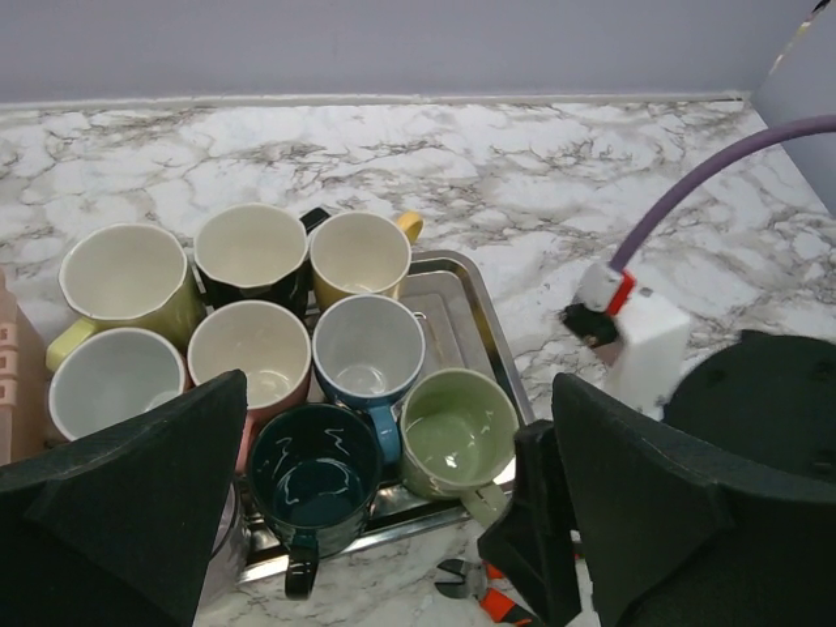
Q1. To drag the metal tray @ [446, 293] across to the pale green mug @ [460, 423], does it go up or down in the image?
A1. Down

Q2. Which lateral direction in the image, right or left, should the metal tray @ [446, 293] be shifted to align with the gripper?
A2. Left

Q3. is the pale green mug @ [460, 423] right of your jaws?
A3. Yes

